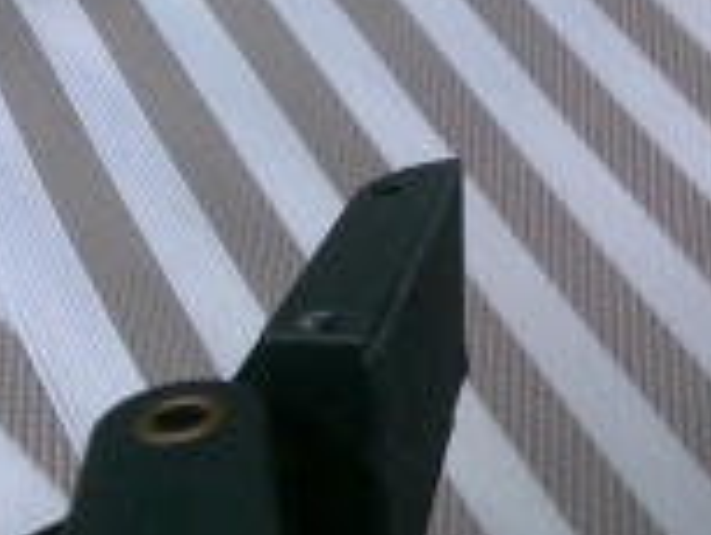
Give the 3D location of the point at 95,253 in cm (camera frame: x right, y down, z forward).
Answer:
(-4.8, -0.3, 20.9)

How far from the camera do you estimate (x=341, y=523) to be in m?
0.078

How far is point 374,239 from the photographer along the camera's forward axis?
0.089m

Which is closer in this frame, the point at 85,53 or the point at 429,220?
the point at 429,220

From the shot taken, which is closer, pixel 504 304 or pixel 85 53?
pixel 504 304

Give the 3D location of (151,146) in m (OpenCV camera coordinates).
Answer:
(-0.040, -0.025, 0.219)

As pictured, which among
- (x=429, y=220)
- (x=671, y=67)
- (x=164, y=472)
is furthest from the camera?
(x=671, y=67)

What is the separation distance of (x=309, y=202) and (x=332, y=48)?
0.039 metres

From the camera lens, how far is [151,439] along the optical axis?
0.072 metres

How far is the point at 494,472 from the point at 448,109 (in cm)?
7.5

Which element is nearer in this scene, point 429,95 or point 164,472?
point 164,472

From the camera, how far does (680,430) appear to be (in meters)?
0.166

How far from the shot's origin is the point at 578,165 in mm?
195

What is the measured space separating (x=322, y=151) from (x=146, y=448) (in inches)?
5.62

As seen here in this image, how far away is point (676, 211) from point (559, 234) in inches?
0.89

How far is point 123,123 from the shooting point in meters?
0.223

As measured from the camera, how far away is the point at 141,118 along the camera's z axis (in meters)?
0.223

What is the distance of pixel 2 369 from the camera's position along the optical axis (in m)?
0.200

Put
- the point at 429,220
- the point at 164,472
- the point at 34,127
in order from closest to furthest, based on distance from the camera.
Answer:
the point at 164,472 < the point at 429,220 < the point at 34,127

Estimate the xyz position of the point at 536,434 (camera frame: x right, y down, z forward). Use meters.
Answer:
(0.031, 0.028, 0.172)

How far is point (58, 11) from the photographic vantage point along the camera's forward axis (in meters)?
0.243

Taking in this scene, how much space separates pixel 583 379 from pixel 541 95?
6.2cm

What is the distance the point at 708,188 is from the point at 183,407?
0.452 ft
